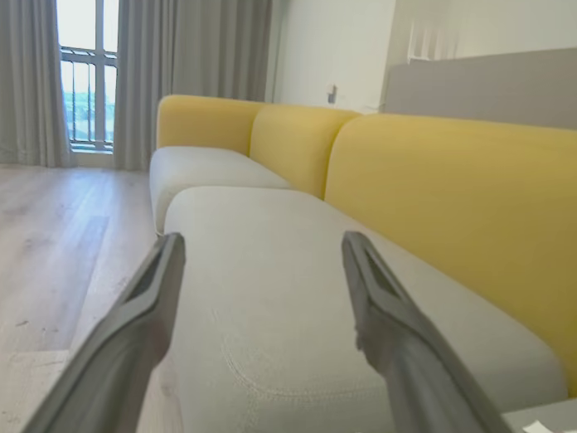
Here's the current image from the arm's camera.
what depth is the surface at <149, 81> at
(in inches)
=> 125.1in
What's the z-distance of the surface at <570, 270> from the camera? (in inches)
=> 27.9in
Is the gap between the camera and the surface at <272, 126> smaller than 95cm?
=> no
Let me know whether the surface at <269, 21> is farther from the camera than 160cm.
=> yes
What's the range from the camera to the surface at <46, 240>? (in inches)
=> 65.8in
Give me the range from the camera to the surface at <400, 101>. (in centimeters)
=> 172.4cm
